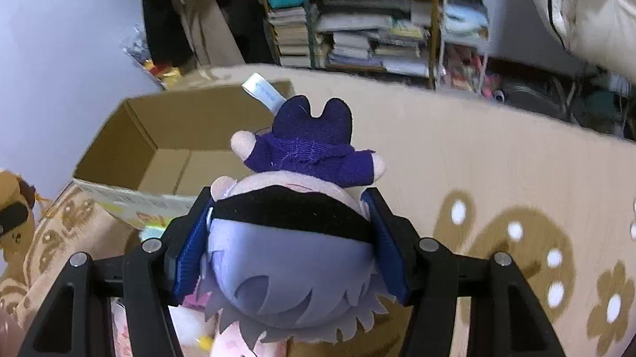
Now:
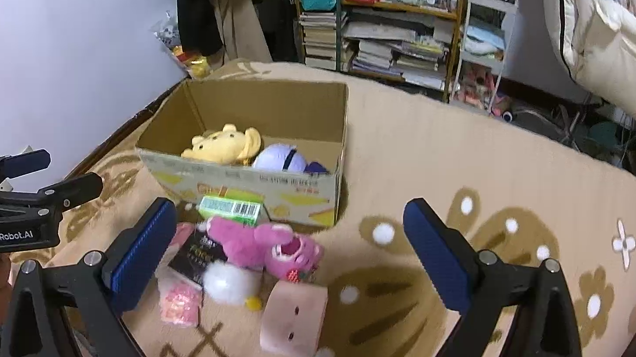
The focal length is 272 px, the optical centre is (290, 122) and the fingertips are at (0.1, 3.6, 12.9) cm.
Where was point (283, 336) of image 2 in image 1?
out of view
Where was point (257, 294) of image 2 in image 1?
[210, 334]
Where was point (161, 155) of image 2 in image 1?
[94, 185]
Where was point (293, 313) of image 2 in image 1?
out of view
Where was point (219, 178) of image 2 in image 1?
[149, 207]
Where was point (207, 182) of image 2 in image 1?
[144, 212]
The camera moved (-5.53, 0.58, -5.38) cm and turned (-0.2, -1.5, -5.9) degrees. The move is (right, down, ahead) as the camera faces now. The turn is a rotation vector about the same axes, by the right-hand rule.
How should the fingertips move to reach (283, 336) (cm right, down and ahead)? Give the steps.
Same point in image 1: out of view, so can't triangulate
Depth by eye ≈ 18.2 cm
Right of the camera ≈ -0.6 cm
Down from the camera ≈ 18.7 cm
Offset = (right, down, depth) - fingertips = (-0.6, 18.7, 18.2) - (0.1, 3.6, 12.9) = (-0.7, 15.1, 5.3) cm
Between the fingers? no
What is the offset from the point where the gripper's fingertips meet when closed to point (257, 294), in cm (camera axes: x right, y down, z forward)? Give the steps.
Same point in image 1: (210, 334)
Lens distortion: too large to triangulate
Depth by eye ≈ 24.4 cm
Right of the camera ≈ -3.5 cm
Down from the camera ≈ 18.3 cm
Offset = (right, down, depth) - fingertips = (-3.5, 18.3, 24.4) - (0.1, 3.6, 12.9) = (-3.6, 14.7, 11.5) cm
Between the fingers? no
